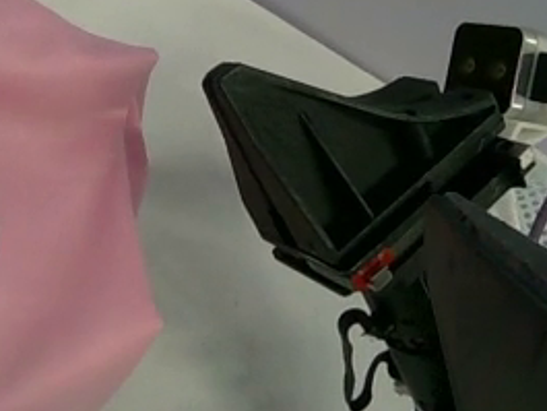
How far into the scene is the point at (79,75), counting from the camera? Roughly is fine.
35 centimeters
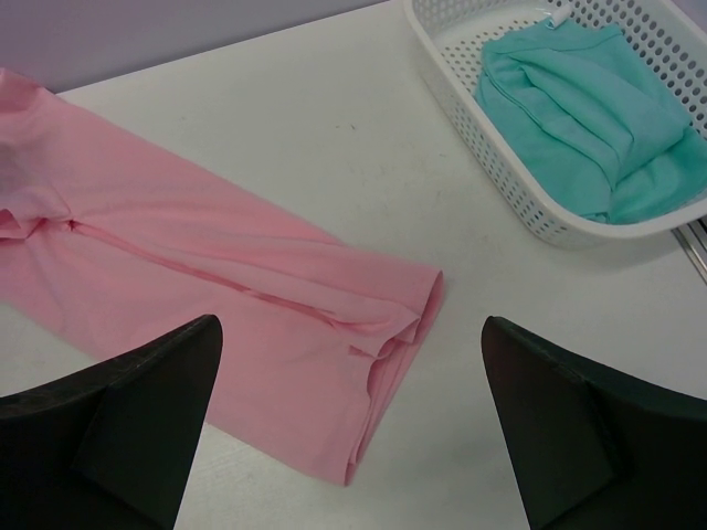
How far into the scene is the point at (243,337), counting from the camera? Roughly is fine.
40 centimeters
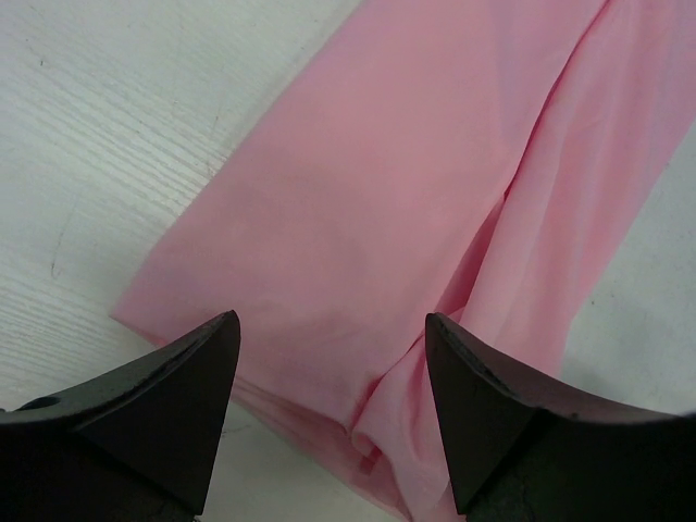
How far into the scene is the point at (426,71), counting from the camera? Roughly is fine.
21 centimeters
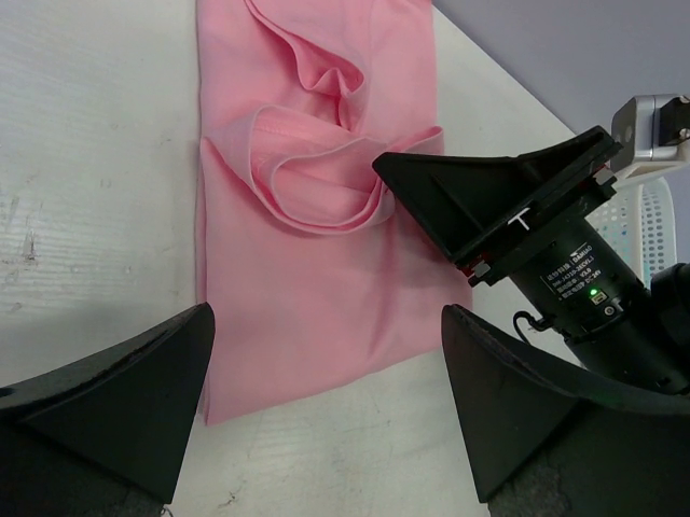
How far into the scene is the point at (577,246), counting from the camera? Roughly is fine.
23 centimeters
